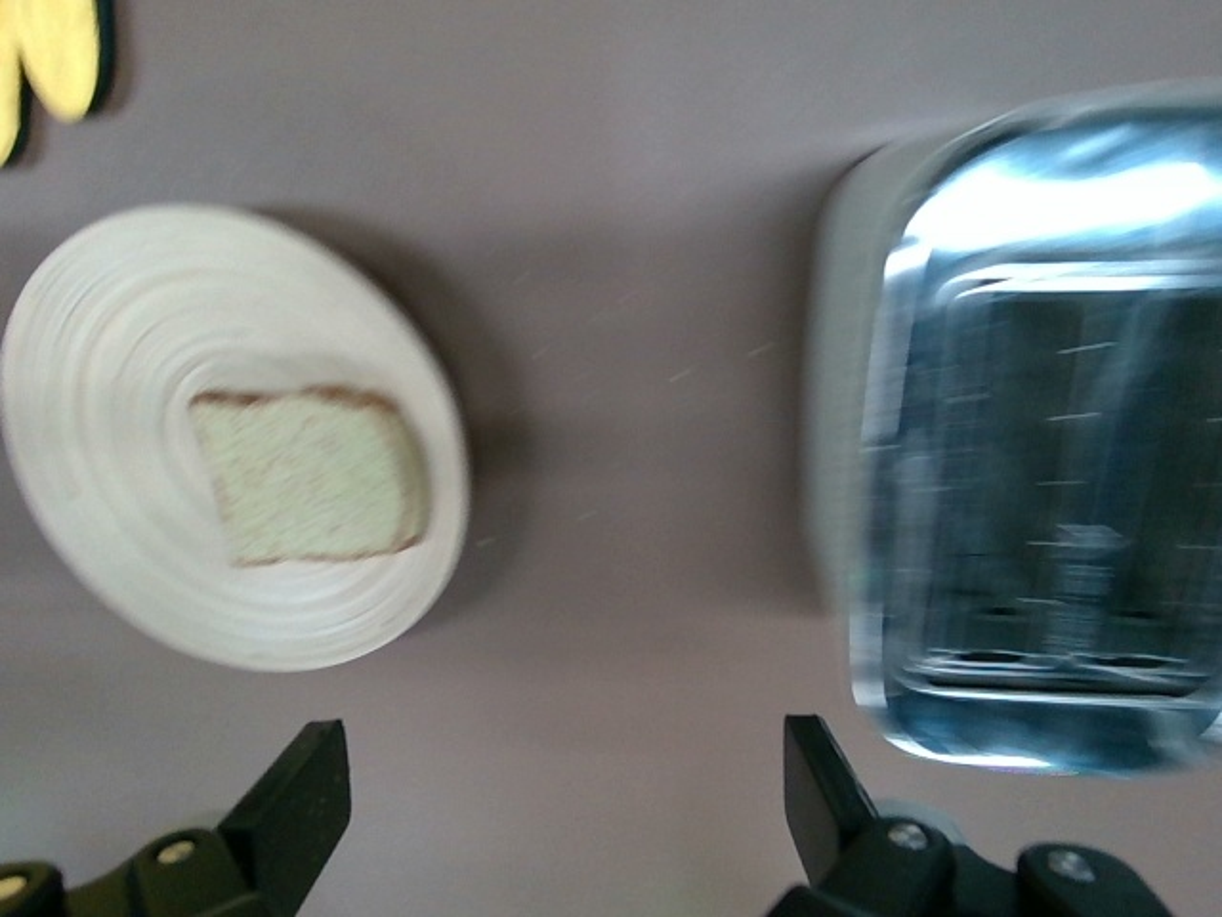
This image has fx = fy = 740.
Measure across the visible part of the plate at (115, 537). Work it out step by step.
Real size ≈ 31.3 cm
Edges: (51, 256), (417, 622)
Size in pixels = √((417 − 51)² + (622 − 256)²) = 518 px
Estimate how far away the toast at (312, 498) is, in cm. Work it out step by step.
Real size ≈ 11.6 cm
Edges: (306, 391), (317, 561)
Size in pixels = √((317 − 306)² + (561 − 391)²) = 170 px
Depth = focal length × real size ÷ size in pixels = 740 × 11.6 ÷ 170 = 50.5 cm
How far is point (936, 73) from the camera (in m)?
0.366
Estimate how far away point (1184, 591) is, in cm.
27.8
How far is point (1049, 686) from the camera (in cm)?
28.2
